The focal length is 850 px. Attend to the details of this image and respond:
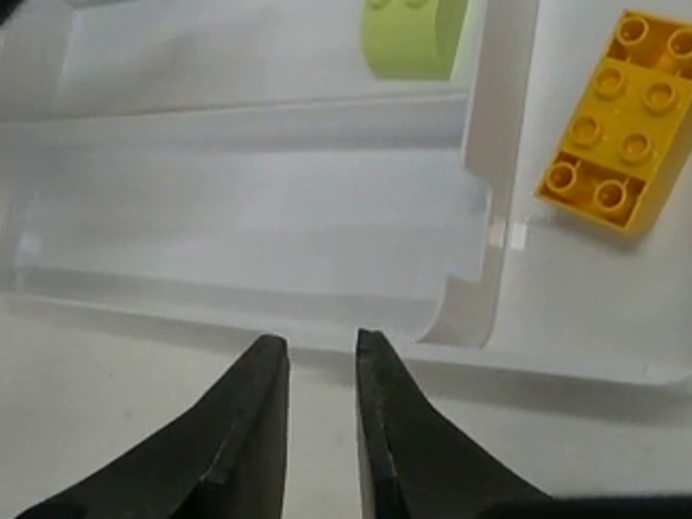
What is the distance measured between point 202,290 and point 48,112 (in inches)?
6.06

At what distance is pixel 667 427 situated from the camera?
0.792ft

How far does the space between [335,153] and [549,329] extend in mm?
109

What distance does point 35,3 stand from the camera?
42.3 cm

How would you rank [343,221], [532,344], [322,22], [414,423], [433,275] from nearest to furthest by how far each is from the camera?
1. [414,423]
2. [532,344]
3. [433,275]
4. [343,221]
5. [322,22]

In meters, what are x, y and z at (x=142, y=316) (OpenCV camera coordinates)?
(-0.082, 0.023, 0.345)

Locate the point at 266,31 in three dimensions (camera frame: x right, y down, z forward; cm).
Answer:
(-3.4, -9.7, 35.8)

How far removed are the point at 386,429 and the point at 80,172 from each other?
34.3cm

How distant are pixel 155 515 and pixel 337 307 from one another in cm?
23.4

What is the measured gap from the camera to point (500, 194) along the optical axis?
271 mm

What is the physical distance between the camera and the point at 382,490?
0.08 meters

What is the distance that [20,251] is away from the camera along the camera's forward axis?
0.42m

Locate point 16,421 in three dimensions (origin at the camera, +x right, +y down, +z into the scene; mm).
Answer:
(-155, 76, 399)

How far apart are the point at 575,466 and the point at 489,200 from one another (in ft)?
0.28

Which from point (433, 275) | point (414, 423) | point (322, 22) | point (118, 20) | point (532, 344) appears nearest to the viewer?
point (414, 423)

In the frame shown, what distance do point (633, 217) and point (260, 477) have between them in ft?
0.54

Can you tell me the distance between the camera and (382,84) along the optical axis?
31.8 cm

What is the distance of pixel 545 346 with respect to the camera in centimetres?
26.4

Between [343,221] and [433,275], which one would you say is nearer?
[433,275]

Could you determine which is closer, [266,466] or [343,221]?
[266,466]

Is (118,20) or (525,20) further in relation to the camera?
(118,20)

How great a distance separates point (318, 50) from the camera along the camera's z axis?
33.9 centimetres

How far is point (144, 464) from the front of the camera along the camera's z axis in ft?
0.30
